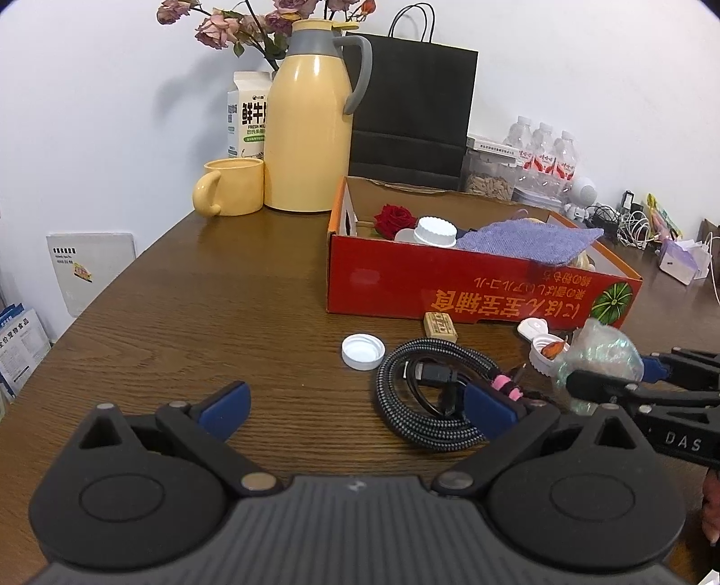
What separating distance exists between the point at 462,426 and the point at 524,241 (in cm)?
20.8

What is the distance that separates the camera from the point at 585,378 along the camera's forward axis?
0.168 m

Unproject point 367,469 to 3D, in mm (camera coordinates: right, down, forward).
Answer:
(5, 91, 166)

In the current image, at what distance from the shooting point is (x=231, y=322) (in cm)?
26.4

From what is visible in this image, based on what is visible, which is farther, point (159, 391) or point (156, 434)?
point (159, 391)

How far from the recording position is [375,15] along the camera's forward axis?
0.526 metres

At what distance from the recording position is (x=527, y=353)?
0.856 feet

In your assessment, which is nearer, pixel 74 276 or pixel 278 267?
pixel 278 267

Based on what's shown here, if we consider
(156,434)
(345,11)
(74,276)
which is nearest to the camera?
(156,434)

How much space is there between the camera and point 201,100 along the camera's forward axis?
615mm

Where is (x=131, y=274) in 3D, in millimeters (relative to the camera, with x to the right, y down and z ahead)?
(-250, -29, 311)

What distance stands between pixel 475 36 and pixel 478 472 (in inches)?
32.26

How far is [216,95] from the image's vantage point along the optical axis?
61.3 cm

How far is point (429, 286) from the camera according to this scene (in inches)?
10.50

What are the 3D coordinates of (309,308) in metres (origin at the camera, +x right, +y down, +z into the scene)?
(-0.042, 0.007, 0.290)

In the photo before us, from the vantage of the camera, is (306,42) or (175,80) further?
(175,80)

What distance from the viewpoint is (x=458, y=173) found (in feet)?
1.988

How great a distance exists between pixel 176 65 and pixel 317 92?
0.473 metres

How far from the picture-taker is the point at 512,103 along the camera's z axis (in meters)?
0.621

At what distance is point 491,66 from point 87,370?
86.1 cm

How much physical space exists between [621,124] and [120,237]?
56.63 inches

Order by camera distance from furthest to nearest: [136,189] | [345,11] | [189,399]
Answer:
1. [136,189]
2. [345,11]
3. [189,399]

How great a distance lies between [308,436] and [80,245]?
1.067 meters
